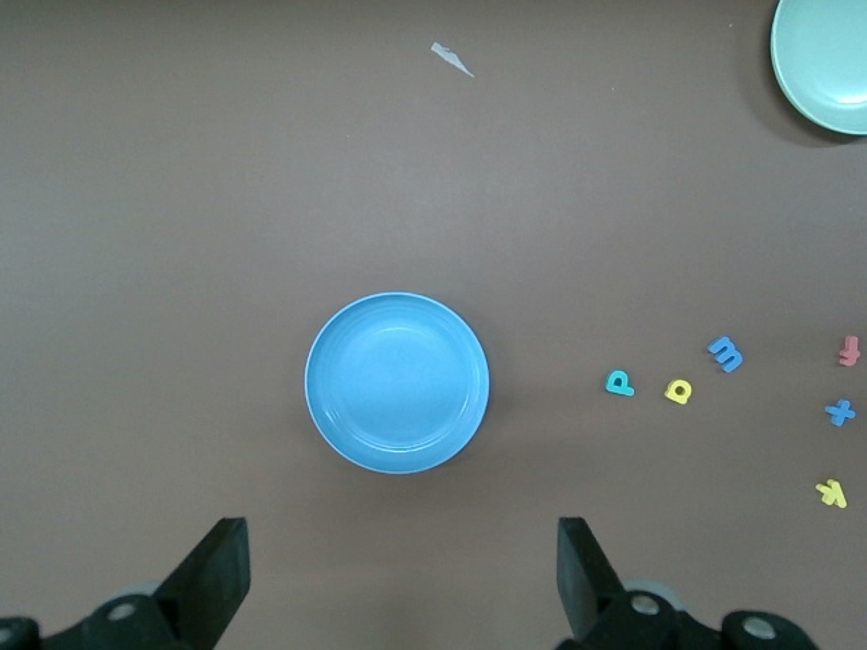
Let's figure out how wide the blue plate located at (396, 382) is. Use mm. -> 197
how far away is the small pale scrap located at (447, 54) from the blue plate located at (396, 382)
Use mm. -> 357
